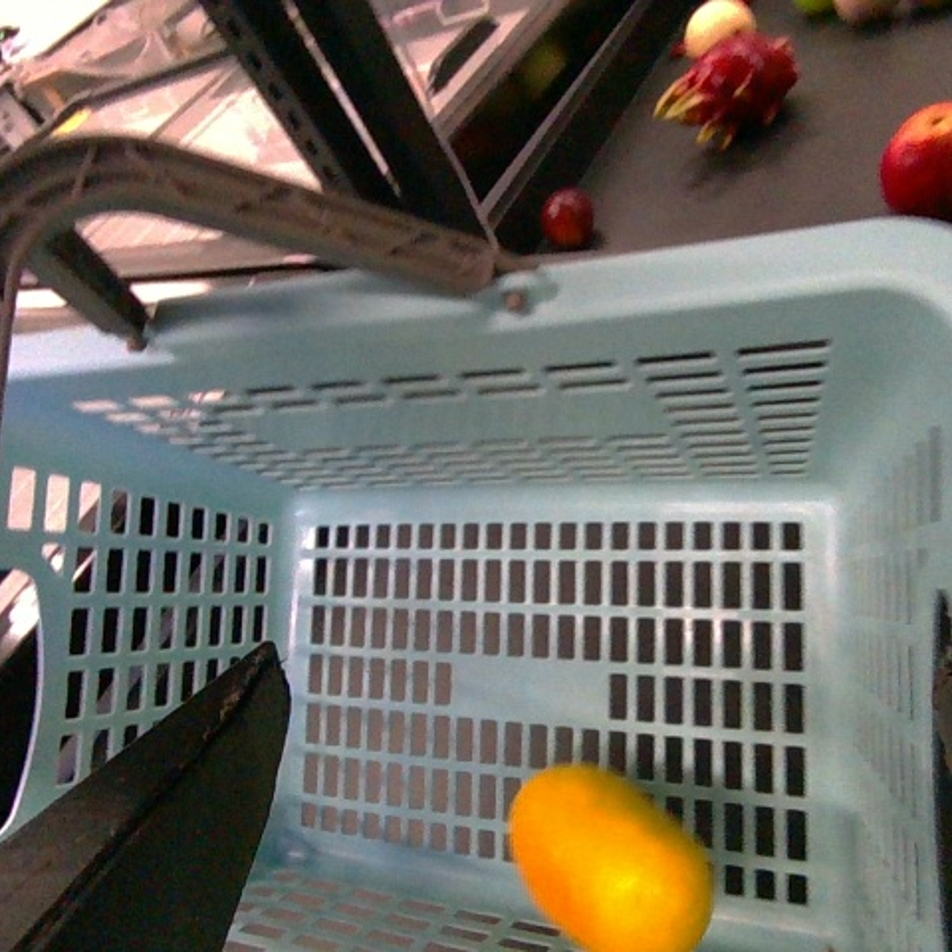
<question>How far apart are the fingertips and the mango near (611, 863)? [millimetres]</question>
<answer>The fingertips are 268 mm from the mango near (611, 863).</answer>
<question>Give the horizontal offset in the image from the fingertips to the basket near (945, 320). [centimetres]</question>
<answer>Roughly 8.9 cm to the right for the basket near (945, 320).</answer>
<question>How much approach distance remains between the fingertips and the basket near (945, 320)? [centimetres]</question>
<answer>10.2 cm forward.</answer>
